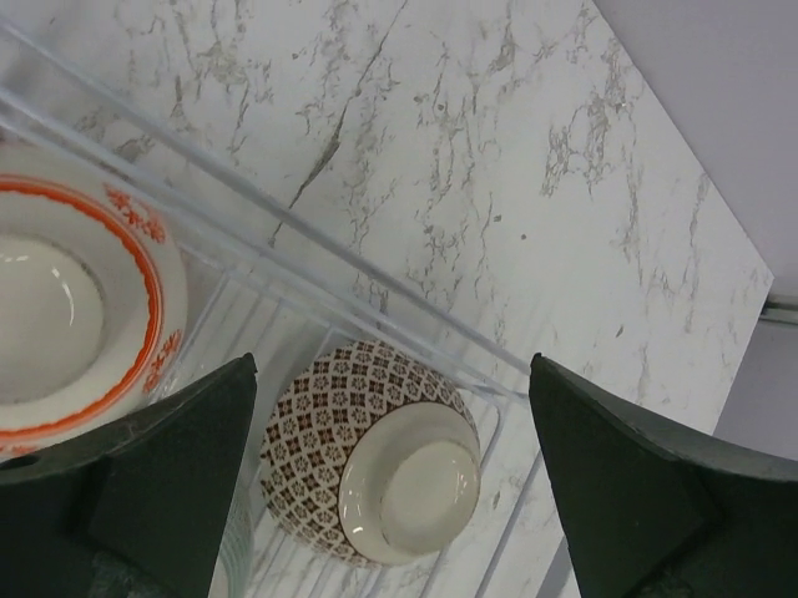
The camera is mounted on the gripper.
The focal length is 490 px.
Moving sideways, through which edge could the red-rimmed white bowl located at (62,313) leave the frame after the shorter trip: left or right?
left
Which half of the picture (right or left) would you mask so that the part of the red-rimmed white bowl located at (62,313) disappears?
left
